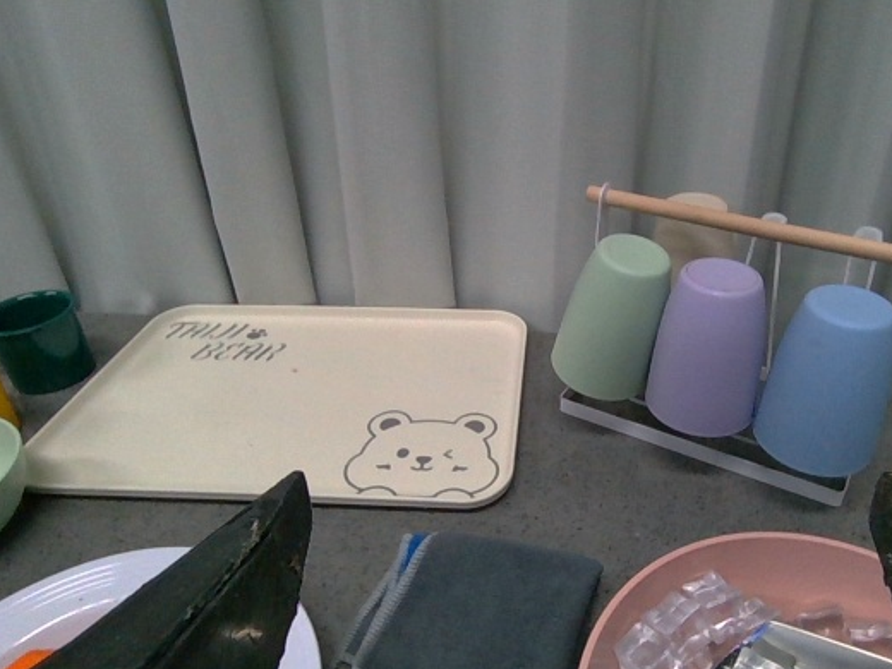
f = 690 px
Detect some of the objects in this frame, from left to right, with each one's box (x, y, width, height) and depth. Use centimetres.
cream bear tray: [27, 305, 500, 204]; 58.6 cm
pastel plastic cup: [551, 233, 120, 168]; 48.6 cm
clear plastic ice cube: [642, 592, 58, 48]; 31.8 cm
pastel plastic cup: [645, 257, 122, 180]; 43.7 cm
clear plastic ice cube: [791, 602, 55, 34]; 32.5 cm

